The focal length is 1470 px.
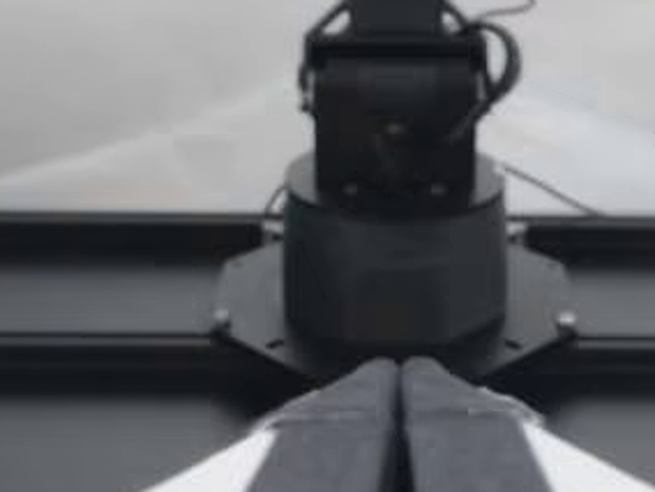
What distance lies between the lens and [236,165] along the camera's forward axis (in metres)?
1.06

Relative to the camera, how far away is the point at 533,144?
3.389ft

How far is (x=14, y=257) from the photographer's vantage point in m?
0.94

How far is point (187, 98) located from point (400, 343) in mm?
349

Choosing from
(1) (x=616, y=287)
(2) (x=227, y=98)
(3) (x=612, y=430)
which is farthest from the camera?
(2) (x=227, y=98)

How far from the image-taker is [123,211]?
3.470 ft

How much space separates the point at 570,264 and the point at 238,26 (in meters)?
0.29

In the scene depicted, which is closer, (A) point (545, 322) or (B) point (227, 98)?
(A) point (545, 322)

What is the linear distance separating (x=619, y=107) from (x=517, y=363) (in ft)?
1.06

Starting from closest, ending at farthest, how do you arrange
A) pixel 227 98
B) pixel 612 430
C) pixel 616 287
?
pixel 612 430, pixel 616 287, pixel 227 98

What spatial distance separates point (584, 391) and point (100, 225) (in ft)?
1.14

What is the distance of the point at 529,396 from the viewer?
2.483 feet

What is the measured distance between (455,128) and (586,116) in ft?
1.05

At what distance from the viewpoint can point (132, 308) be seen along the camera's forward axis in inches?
34.06

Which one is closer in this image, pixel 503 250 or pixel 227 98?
pixel 503 250

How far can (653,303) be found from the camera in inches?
33.44

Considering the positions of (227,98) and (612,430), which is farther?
(227,98)

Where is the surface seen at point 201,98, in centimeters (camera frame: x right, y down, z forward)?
(-8.7, -10.2, 103.8)

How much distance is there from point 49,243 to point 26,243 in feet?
0.05

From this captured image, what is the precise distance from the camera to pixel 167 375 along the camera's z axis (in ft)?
2.60

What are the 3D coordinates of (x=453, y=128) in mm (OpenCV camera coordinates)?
(62, -58, 728)

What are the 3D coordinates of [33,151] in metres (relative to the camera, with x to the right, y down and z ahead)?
(-0.205, -0.066, 1.051)

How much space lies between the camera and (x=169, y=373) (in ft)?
2.60
